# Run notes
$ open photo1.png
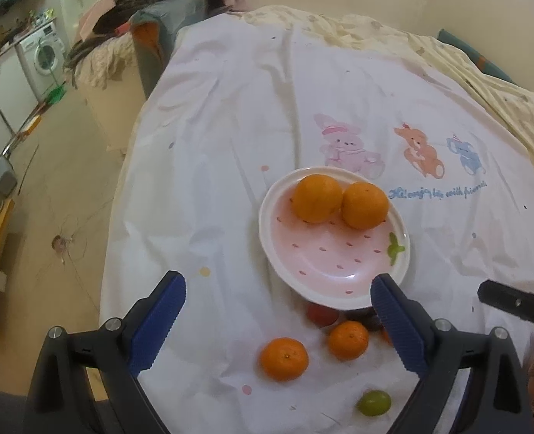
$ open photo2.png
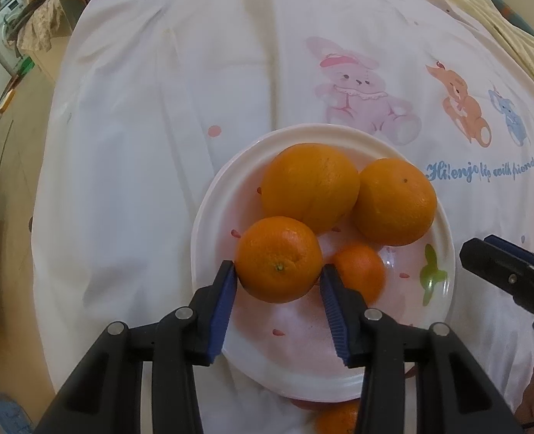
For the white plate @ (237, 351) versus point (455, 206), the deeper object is point (455, 206).
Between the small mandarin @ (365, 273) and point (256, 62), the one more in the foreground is the small mandarin @ (365, 273).
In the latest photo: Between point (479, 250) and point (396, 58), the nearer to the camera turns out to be point (479, 250).
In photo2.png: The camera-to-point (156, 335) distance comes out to 6 cm.
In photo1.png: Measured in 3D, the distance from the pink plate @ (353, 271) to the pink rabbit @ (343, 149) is 21 cm.
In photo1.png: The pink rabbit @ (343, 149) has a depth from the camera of 37 cm.
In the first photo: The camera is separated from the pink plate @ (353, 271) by 27 cm.
